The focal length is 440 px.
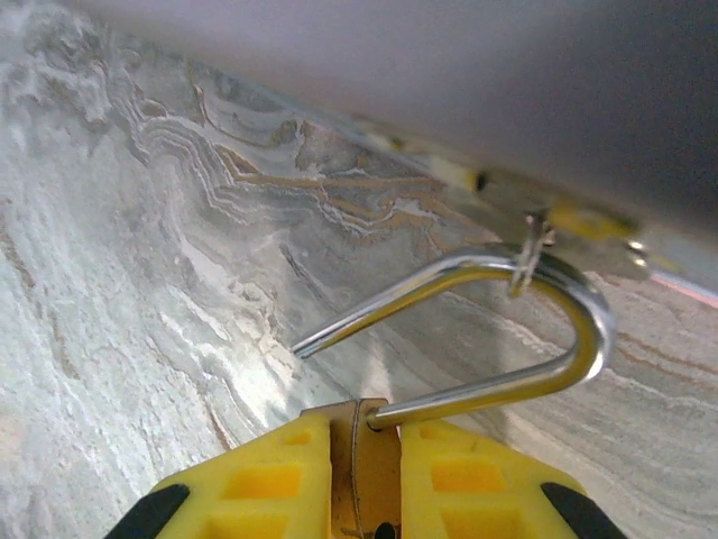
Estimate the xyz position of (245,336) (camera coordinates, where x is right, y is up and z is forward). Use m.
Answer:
(-0.033, -0.019, 0.127)

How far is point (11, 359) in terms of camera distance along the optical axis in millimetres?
202

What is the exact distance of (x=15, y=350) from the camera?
20.1 cm

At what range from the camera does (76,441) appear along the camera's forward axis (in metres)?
0.17

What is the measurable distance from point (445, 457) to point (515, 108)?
0.06 m

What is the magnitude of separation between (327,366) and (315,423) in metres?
0.03

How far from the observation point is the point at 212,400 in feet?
0.43

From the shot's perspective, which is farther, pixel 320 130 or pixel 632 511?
pixel 320 130

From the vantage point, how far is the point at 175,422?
14.0cm

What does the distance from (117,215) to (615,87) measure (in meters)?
0.16

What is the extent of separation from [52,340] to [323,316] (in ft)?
0.46

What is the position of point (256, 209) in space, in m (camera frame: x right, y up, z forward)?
(-0.030, 0.018, 0.127)

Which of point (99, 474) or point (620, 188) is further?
point (99, 474)

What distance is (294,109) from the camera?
12.0 cm

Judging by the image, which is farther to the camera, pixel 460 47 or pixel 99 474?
pixel 99 474

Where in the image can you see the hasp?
(527, 253)

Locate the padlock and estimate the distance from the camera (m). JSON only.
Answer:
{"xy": [494, 391], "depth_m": 0.075}

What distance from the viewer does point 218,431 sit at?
13.0cm

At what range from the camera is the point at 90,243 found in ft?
0.57
